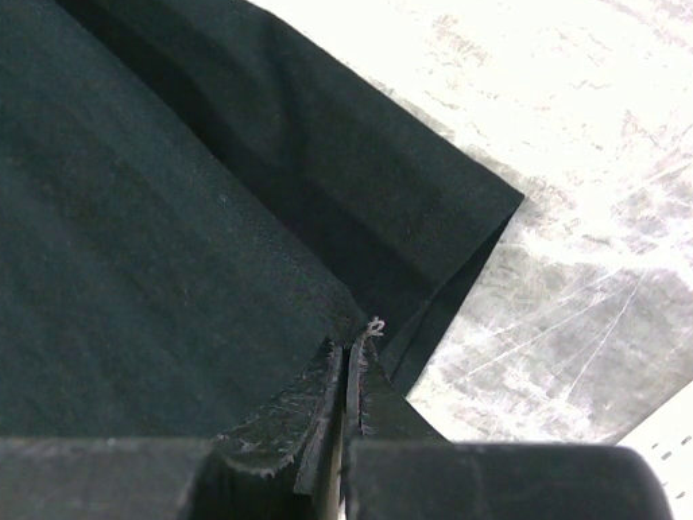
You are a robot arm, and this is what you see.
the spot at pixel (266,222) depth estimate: 0.208 m
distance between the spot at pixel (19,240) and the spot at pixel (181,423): 0.109 m
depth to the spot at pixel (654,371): 0.205 m
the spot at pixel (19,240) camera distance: 0.241 m
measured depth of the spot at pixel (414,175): 0.201 m
